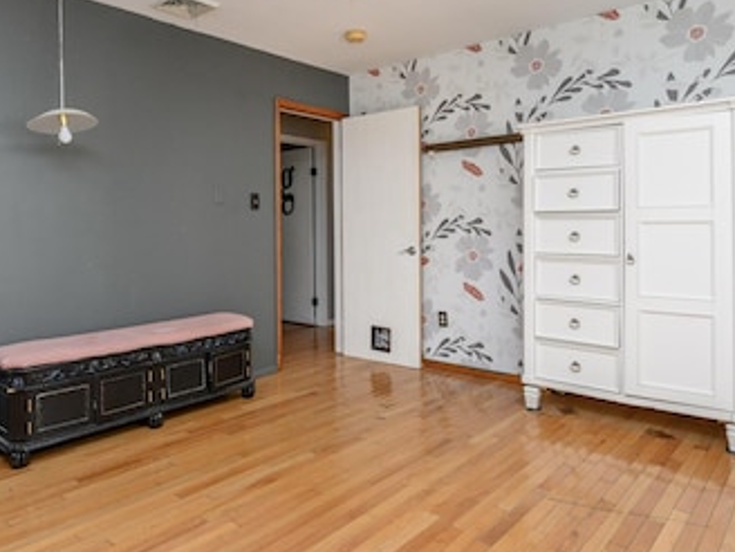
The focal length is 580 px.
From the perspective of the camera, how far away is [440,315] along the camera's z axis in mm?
4627

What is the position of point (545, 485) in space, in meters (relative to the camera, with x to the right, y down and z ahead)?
(0.75, 0.89, 2.68)

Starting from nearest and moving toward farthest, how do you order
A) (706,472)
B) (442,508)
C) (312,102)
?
(442,508) → (706,472) → (312,102)

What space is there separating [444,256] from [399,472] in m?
2.14

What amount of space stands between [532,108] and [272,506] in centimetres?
306

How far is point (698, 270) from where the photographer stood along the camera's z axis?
3.10 m

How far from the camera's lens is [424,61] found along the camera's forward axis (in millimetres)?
4547

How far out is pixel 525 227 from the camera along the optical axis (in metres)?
3.62

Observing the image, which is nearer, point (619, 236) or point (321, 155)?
point (619, 236)

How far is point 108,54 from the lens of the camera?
3.21 meters

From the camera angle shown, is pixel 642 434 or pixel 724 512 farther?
pixel 642 434

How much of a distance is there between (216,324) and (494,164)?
226 cm

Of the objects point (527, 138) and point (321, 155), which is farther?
point (321, 155)

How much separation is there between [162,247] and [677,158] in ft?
9.73

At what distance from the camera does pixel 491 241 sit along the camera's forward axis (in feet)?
14.2

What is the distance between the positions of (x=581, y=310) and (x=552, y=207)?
0.61 meters

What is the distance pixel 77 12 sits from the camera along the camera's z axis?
3.04 metres

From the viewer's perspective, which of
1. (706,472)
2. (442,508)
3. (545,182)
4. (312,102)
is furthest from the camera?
(312,102)

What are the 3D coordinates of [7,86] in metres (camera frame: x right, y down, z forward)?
(-1.87, -0.98, 2.78)

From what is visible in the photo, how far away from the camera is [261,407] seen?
362cm

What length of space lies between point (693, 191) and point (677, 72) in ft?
2.99

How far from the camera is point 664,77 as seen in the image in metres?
3.57

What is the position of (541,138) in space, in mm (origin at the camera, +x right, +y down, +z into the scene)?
(1012, -835, 3527)
